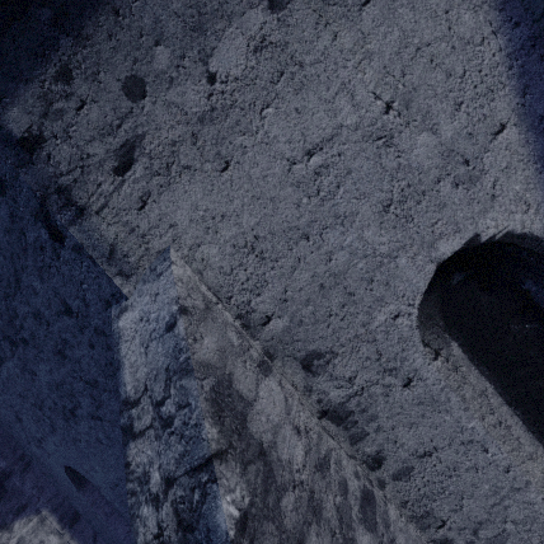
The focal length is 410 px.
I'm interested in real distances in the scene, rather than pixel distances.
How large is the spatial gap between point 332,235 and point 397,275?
0.47 meters

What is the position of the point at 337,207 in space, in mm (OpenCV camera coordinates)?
(391, -392, 2561)

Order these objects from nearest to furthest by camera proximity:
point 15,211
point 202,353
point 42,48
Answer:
point 202,353
point 42,48
point 15,211

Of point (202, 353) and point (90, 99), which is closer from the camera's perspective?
point (202, 353)

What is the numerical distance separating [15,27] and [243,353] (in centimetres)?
244

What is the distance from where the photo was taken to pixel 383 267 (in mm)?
2604

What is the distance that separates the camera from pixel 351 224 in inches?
101

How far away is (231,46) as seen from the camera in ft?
8.03

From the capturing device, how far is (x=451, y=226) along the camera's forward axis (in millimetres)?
2591

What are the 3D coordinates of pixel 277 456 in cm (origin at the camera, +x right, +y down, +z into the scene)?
(2, 94, 206)

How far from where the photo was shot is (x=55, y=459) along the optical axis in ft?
18.6

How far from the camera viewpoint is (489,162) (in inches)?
101

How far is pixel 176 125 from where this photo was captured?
2.48 meters

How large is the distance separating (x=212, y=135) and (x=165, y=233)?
673 mm

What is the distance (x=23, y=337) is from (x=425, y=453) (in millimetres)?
3710

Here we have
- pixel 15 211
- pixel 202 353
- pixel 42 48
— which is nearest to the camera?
pixel 202 353

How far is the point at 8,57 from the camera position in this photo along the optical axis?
7.92ft

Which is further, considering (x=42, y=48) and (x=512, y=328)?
(x=512, y=328)

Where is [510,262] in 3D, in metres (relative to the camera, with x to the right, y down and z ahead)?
(1.52, -0.06, 2.78)

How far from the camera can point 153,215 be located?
253 centimetres

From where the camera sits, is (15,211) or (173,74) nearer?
(173,74)

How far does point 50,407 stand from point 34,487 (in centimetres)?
308

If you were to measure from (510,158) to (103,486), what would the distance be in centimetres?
557
